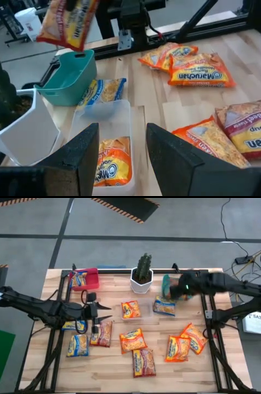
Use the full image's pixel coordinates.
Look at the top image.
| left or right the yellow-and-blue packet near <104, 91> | left |
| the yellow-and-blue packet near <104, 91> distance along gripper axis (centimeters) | 36 |
